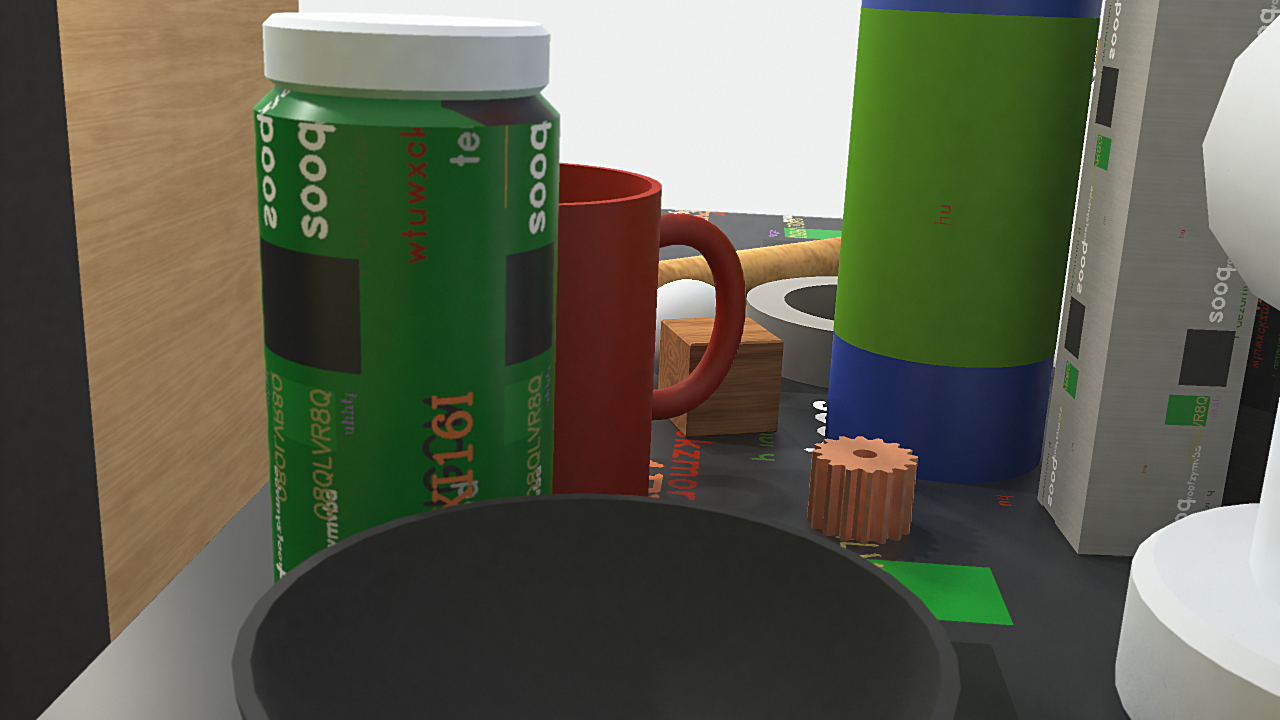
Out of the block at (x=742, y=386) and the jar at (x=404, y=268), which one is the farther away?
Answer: block
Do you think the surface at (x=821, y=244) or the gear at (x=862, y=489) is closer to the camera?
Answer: gear at (x=862, y=489)
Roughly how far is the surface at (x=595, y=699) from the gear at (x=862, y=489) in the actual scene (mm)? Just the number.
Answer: 128
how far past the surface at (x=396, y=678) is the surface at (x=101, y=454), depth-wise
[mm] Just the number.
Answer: 1251
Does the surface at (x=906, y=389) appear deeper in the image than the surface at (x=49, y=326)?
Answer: no
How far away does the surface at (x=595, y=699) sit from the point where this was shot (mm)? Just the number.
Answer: 275
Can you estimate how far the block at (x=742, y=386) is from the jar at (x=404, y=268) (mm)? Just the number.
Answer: 210
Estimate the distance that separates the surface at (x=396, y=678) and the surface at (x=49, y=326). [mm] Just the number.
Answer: 792
